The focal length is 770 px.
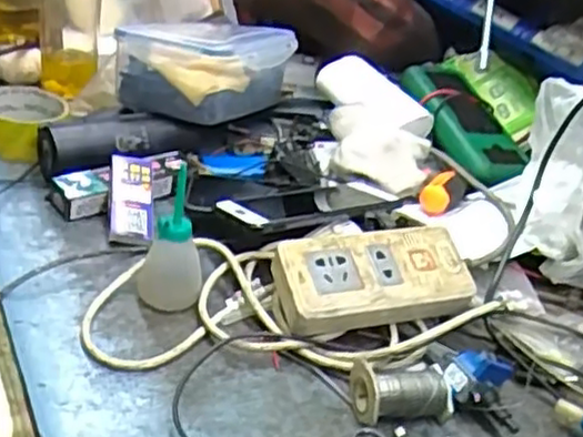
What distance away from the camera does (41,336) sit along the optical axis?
1.788 ft

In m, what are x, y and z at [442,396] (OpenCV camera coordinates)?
(0.103, 0.122, 0.527)

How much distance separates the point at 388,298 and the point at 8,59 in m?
0.56

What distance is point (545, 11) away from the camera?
881 mm

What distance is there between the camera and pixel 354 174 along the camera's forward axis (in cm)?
76.6

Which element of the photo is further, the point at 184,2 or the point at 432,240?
the point at 184,2

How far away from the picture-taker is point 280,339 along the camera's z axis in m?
0.56

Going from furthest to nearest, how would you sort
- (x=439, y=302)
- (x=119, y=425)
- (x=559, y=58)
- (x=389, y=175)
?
(x=559, y=58) > (x=389, y=175) > (x=439, y=302) > (x=119, y=425)

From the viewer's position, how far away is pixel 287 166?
0.78 meters

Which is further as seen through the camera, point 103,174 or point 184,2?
point 184,2

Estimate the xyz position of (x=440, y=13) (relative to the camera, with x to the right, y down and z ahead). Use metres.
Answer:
(0.195, -0.269, 1.010)

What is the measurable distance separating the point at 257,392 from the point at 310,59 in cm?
57.8

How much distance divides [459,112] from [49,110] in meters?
0.45

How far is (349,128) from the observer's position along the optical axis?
0.81 metres

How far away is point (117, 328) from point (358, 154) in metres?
0.31

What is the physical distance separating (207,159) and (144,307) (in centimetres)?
23.8

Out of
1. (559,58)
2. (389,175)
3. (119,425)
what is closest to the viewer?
(119,425)

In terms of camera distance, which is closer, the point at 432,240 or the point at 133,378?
the point at 133,378

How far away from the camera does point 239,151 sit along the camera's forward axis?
84.1cm

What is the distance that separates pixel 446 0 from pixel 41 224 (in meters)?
0.59

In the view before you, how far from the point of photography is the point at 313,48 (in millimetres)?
996

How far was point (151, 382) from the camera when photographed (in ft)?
1.73

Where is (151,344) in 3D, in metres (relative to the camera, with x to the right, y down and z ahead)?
(-0.102, 0.092, 0.559)
